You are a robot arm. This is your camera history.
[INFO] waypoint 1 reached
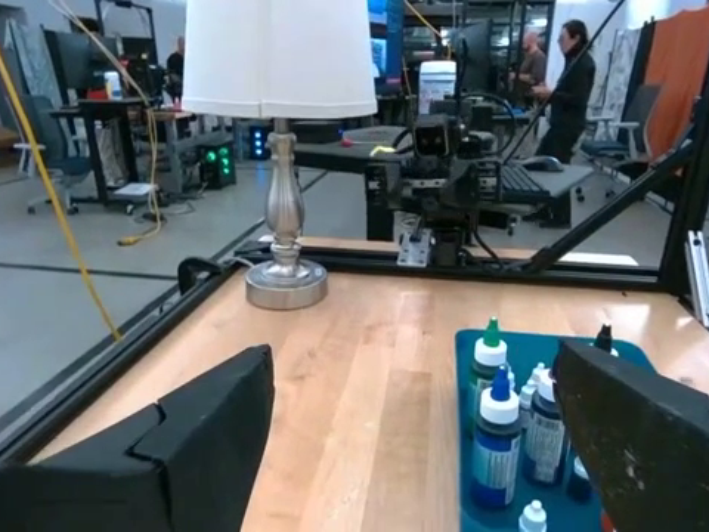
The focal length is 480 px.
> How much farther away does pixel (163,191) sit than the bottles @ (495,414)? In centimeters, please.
Around 356.9 centimetres deeper.
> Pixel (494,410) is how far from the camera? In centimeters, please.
The depth is 33.7 centimetres.
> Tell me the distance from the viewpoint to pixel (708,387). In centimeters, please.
Close to 51.0 centimetres.
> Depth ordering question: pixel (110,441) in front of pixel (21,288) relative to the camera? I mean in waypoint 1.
Yes.
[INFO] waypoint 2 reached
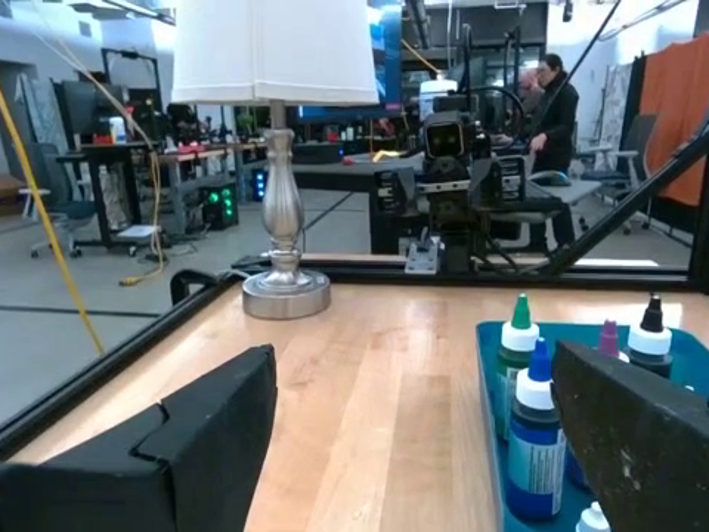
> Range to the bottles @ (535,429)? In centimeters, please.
27.6 centimetres, roughly.
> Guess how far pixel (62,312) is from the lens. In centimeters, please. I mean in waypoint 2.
Looks like 278.7 centimetres.
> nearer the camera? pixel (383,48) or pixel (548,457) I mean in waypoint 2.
Pixel (548,457) is in front.
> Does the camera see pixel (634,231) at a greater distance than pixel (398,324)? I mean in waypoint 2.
Yes.
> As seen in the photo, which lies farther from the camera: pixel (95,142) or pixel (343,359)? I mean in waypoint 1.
I think pixel (95,142).
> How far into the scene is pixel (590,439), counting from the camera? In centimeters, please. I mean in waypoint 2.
I'd say 8.8 centimetres.
